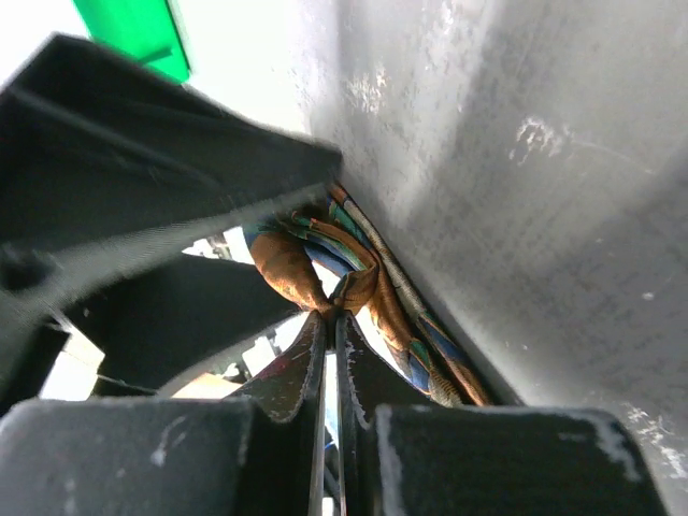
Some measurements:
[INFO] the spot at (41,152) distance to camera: 101mm.
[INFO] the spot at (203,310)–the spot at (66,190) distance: 84mm.
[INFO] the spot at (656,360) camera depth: 65mm.
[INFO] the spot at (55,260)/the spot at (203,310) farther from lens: The spot at (203,310).
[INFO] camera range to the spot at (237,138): 112mm.
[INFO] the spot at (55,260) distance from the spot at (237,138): 52mm.
